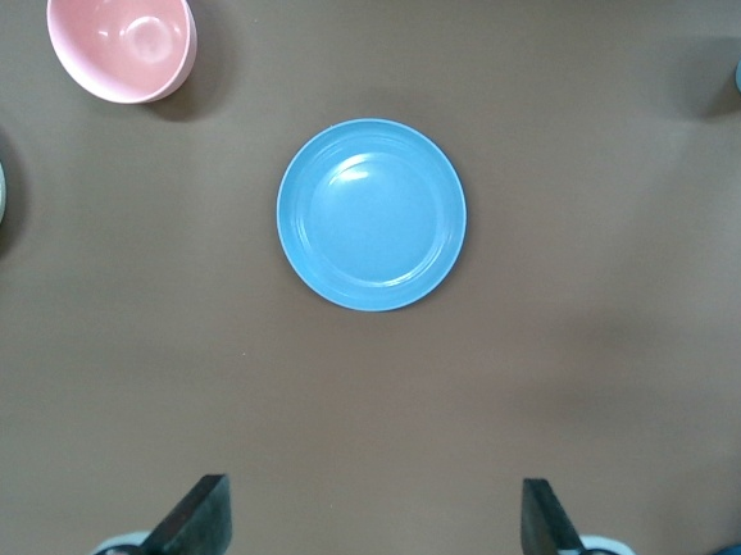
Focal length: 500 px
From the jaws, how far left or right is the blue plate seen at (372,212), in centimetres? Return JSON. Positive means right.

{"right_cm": -2.9}

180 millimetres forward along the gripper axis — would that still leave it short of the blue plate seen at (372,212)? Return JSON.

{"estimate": true}

